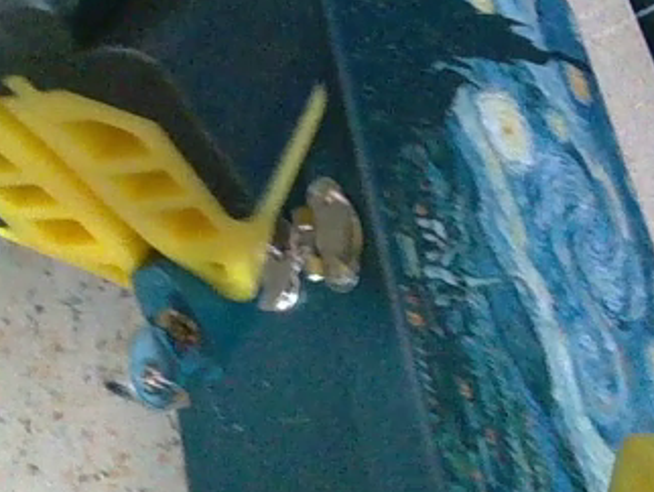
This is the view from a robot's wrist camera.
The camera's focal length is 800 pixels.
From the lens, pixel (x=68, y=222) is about 13.1 centimeters away.
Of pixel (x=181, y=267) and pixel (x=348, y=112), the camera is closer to pixel (x=181, y=267).
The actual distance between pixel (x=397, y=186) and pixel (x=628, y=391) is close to 8.8 centimeters.
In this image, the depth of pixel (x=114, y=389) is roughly 18.3 centimeters.
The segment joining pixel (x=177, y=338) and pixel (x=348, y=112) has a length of 5.7 centimeters.
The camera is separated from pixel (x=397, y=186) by 16.2 centimeters.
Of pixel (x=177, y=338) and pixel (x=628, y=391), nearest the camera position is pixel (x=177, y=338).
